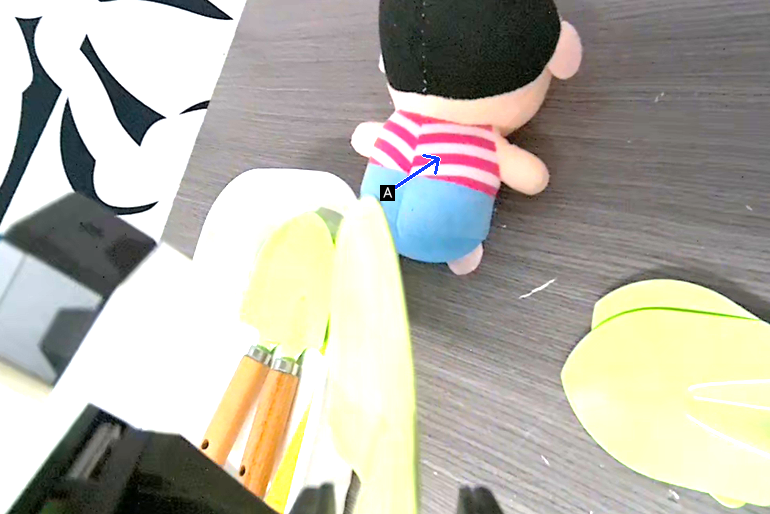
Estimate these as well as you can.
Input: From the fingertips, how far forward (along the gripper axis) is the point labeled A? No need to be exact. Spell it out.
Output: Twenty-two centimetres.
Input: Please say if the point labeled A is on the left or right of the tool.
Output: Right.
